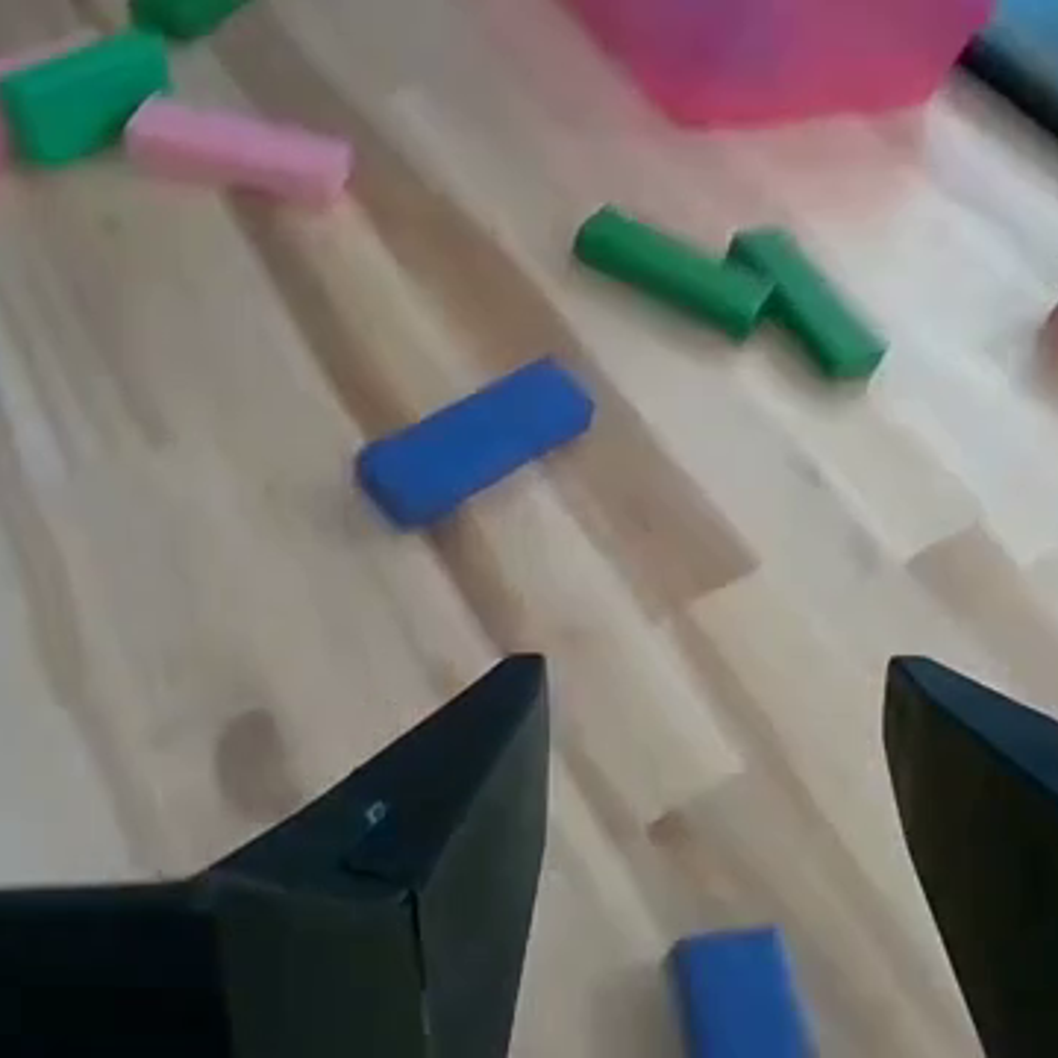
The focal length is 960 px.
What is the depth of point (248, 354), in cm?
30.6
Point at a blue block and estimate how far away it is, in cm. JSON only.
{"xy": [433, 465], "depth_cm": 27.6}
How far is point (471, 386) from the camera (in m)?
0.318
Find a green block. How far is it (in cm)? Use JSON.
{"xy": [74, 98], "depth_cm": 33.4}
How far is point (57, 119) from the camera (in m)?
0.332
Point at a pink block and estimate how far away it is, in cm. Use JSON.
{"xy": [192, 145], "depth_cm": 34.4}
